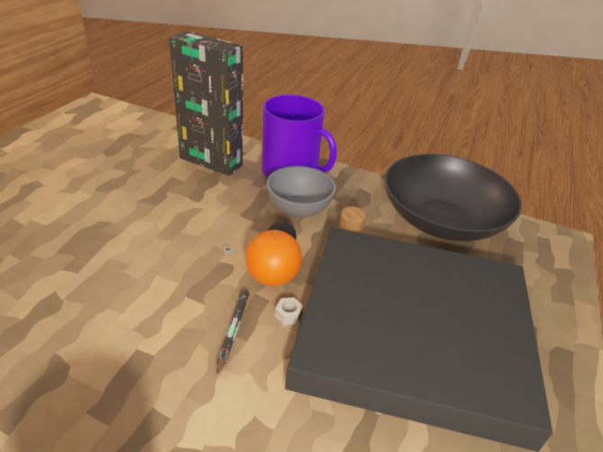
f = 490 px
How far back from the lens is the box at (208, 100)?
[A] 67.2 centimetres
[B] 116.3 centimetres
[A] 67.2 centimetres
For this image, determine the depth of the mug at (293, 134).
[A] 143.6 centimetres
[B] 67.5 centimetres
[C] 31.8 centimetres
[B] 67.5 centimetres
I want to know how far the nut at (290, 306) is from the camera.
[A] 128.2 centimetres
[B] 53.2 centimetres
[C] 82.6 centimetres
[B] 53.2 centimetres
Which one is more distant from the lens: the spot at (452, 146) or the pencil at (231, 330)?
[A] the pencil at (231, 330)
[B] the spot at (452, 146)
[B] the spot at (452, 146)
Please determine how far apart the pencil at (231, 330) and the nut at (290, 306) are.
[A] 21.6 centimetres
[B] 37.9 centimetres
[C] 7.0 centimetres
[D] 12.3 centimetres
[C] 7.0 centimetres
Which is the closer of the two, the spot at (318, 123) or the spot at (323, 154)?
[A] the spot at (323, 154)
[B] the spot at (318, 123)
[B] the spot at (318, 123)
